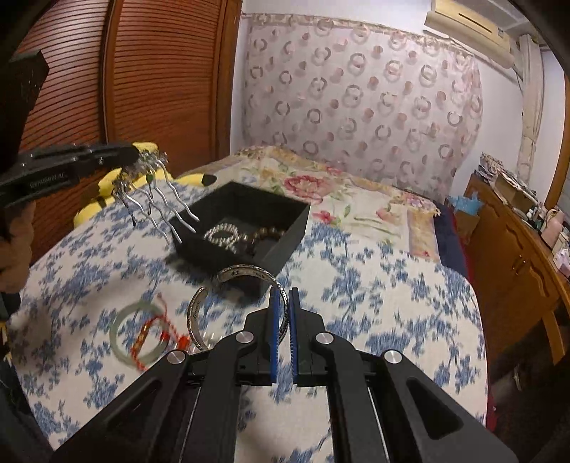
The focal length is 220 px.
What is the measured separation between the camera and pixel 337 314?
219 millimetres

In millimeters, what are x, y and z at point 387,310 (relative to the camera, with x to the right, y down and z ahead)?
(120, 81, 225)

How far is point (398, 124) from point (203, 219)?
1.94m

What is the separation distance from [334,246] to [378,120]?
183.5 centimetres

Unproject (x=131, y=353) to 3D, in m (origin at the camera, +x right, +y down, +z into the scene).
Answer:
(-0.146, 0.109, 0.153)

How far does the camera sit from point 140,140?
0.75 metres

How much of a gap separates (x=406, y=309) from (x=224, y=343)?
9.15 inches

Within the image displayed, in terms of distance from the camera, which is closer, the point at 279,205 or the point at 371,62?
the point at 279,205

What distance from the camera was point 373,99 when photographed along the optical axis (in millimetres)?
1507

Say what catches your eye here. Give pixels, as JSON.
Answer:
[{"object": "brown bead bracelet", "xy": [270, 235]}, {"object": "silver bead bracelet", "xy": [222, 235]}, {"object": "pale green jade bangle", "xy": [123, 334]}, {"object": "red-orange woven bracelet", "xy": [150, 338]}, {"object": "silver cuff bangle", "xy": [235, 306]}, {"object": "silver hair comb", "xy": [157, 203]}]

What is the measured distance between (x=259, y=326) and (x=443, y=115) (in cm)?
214.2

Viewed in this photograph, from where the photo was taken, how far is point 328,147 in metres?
1.92

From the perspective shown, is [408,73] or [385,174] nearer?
[408,73]

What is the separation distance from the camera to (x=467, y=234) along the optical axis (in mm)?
1283

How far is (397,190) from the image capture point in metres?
1.21

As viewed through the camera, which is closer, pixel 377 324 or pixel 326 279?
pixel 377 324

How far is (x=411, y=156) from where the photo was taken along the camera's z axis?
5.350 ft

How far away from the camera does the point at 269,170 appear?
1.21 meters
